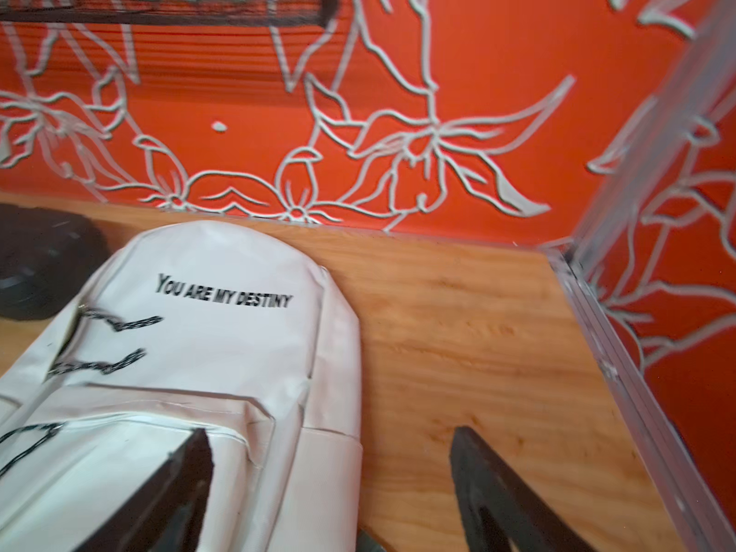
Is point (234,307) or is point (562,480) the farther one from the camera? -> point (234,307)
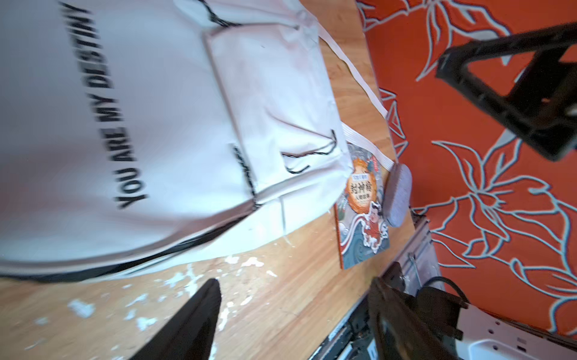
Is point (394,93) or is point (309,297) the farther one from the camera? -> point (394,93)
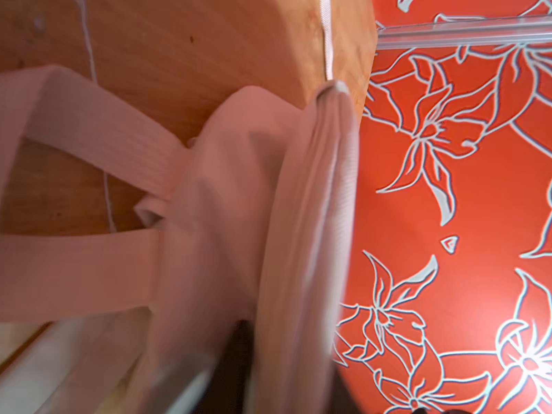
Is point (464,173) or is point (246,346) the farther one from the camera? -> point (464,173)
